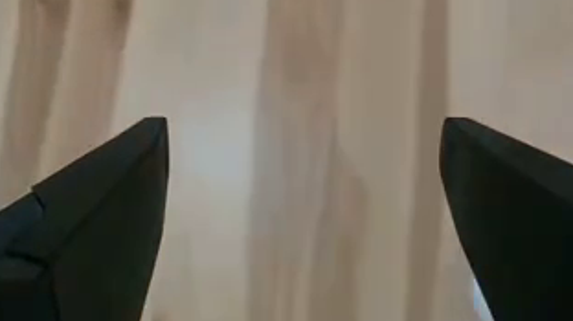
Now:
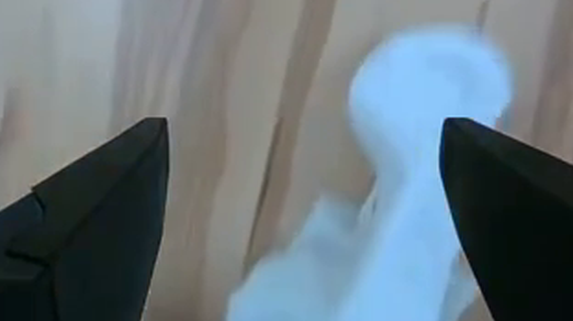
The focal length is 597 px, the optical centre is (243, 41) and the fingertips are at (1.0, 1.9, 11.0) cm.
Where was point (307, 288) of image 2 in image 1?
out of view
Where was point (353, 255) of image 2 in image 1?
out of view
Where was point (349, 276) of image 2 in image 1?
out of view
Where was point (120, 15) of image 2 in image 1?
[248, 227]
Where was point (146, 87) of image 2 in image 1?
[278, 297]
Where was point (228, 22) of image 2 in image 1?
[347, 228]
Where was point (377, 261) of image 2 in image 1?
out of view
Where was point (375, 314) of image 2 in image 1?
out of view
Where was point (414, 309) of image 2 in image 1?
out of view
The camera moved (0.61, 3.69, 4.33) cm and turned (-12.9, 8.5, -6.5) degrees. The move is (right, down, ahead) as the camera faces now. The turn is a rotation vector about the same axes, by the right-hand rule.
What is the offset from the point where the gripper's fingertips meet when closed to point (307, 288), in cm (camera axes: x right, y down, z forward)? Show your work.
In image 1: out of view, so can't triangulate
Depth: about 24.1 cm
Right of the camera = (x - centre x) * depth / focal length = (307 - 243) * 24.1 / 597 = 2.6 cm
Down from the camera = (y - centre y) * depth / focal length = (288 - 41) * 24.1 / 597 = 10.0 cm
Offset = (right, down, depth) - fingertips = (2.6, 10.0, 24.1) - (1.0, 1.9, 11.0) = (1.6, 8.1, 13.1) cm
Is that point where the fingertips would close? no
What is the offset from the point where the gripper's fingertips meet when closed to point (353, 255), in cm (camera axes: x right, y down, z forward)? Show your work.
In image 1: out of view, so can't triangulate
Depth: about 24.3 cm
Right of the camera = (x - centre x) * depth / focal length = (353 - 243) * 24.3 / 597 = 4.5 cm
Down from the camera = (y - centre y) * depth / focal length = (255 - 41) * 24.3 / 597 = 8.7 cm
Offset = (right, down, depth) - fingertips = (4.5, 8.7, 24.3) - (1.0, 1.9, 11.0) = (3.5, 6.8, 13.3) cm
Is that point where the fingertips would close? no
